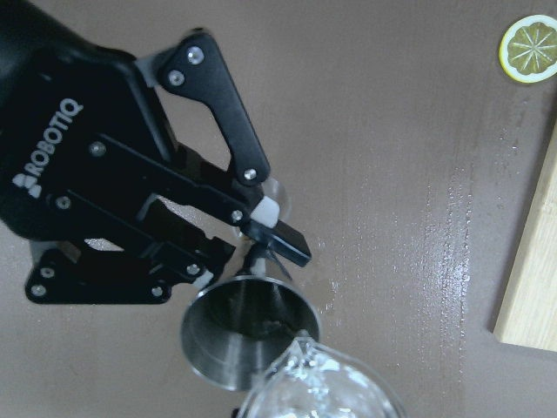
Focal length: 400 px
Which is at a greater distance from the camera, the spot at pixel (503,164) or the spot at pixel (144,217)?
the spot at pixel (503,164)
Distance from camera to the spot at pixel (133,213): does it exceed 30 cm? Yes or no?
no
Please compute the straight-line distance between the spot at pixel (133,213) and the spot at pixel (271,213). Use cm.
approximately 5.7 cm
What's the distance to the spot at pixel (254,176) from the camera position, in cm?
approximately 16.1 cm
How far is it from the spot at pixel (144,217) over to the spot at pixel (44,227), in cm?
approximately 3.7 cm
